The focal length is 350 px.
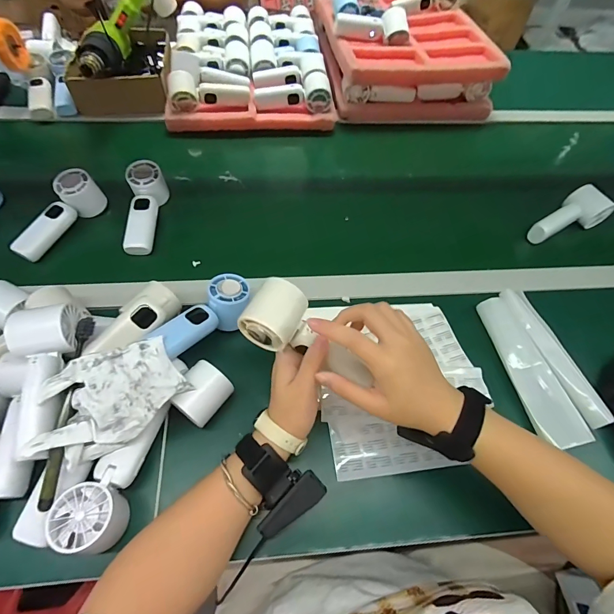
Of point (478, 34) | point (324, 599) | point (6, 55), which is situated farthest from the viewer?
point (478, 34)

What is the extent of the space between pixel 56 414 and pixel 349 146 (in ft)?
2.287

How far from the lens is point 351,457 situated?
405 millimetres

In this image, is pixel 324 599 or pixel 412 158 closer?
pixel 324 599

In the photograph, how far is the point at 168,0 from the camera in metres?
0.779

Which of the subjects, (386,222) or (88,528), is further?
(386,222)

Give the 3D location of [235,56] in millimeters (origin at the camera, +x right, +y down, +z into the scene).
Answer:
(-147, -517, 714)

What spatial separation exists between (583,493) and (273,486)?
0.274 metres

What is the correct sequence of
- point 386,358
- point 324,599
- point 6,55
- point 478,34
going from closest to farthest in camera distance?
point 386,358 < point 324,599 < point 6,55 < point 478,34

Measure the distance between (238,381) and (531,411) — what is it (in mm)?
356

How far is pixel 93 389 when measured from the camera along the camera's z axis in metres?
0.353

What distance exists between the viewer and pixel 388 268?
0.702 m

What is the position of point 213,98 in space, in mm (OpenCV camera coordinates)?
(-182, -405, 673)

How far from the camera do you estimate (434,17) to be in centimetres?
78.4

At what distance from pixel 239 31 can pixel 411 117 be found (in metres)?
0.425

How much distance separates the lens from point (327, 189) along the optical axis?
2.252 feet

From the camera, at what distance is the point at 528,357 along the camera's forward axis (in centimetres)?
46.2

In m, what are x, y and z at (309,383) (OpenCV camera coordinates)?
(0.003, 0.073, 0.341)

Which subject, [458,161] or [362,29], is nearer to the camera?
[362,29]

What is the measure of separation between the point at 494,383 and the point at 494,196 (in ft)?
1.208

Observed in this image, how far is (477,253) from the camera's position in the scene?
66.3 cm

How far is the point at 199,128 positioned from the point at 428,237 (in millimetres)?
487

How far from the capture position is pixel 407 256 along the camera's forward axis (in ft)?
2.274
